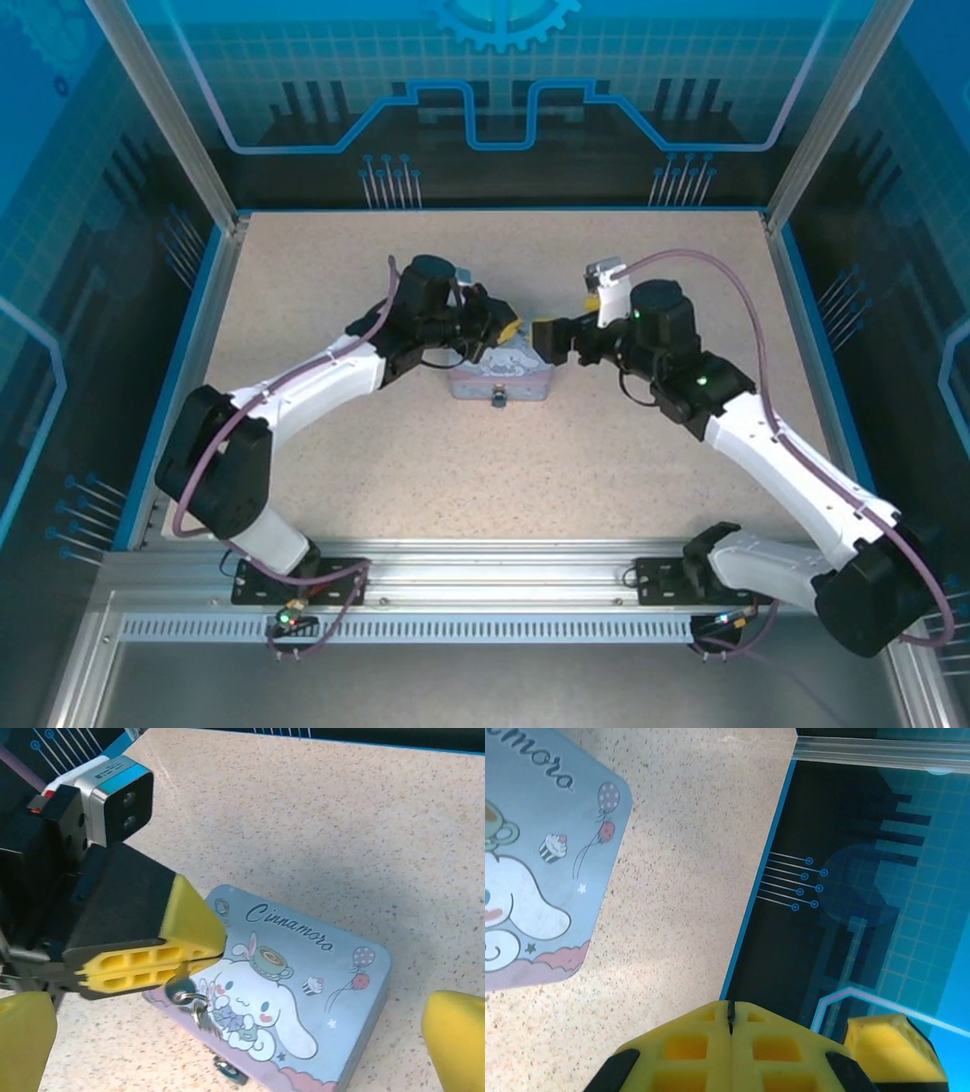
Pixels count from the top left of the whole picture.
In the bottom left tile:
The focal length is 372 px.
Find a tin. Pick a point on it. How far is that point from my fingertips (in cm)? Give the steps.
Where the fingertips would meet: at (237, 1010), depth ≈ 9.3 cm
Tin: at (325, 973), depth ≈ 27.8 cm
Forward = object depth - fingertip depth = 27.8 - 9.3 = 18.5 cm
Right of the fingertips ≈ 6.9 cm
Down from the fingertips ≈ 4.1 cm
Straight-line distance = √(forward² + right² + down²) = √(18.5² + 6.9² + 4.1²) = 20.2 cm
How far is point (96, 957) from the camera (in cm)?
14.5
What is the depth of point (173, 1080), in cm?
33.7
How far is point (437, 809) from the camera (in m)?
0.436
